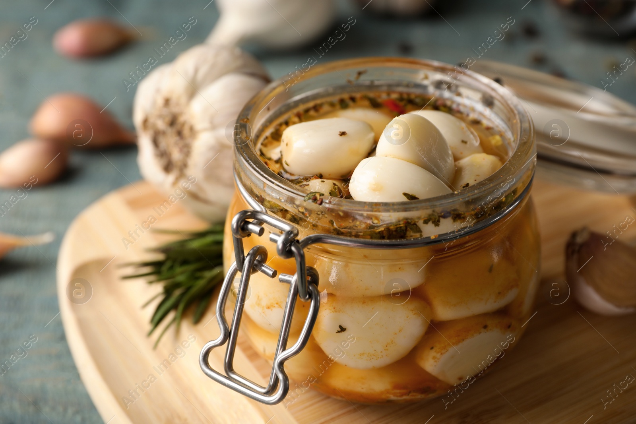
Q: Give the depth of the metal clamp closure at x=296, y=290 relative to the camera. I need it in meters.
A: 0.232
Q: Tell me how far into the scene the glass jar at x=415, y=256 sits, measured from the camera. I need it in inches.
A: 9.5
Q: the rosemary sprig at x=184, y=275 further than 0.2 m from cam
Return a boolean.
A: True
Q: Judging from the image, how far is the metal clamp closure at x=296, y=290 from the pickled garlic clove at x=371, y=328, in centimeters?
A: 2.5
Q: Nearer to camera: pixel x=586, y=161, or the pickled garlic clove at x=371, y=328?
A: pickled garlic clove at x=371, y=328
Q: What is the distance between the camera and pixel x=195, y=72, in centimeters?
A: 36.8
